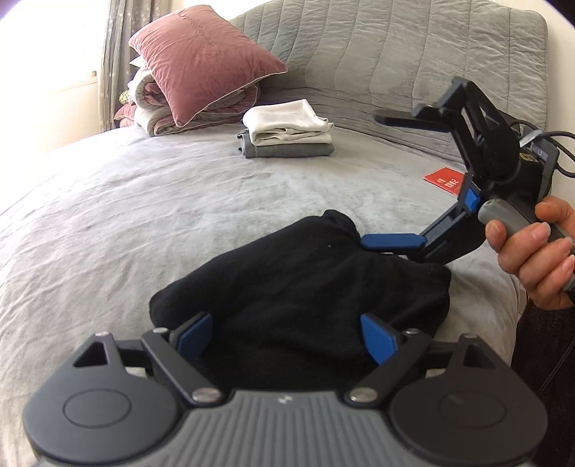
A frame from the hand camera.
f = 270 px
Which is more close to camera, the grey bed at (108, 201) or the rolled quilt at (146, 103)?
That's the grey bed.

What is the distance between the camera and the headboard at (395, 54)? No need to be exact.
About 61 centimeters.

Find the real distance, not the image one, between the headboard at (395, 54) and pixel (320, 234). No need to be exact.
Estimated: 79 centimeters.

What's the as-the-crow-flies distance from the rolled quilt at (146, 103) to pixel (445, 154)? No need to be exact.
~102 centimeters

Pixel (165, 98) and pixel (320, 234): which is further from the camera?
My answer is pixel (165, 98).

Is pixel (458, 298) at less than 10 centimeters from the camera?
No.

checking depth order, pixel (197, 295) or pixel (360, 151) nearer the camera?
pixel (197, 295)

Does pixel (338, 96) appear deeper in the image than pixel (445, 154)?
Yes.

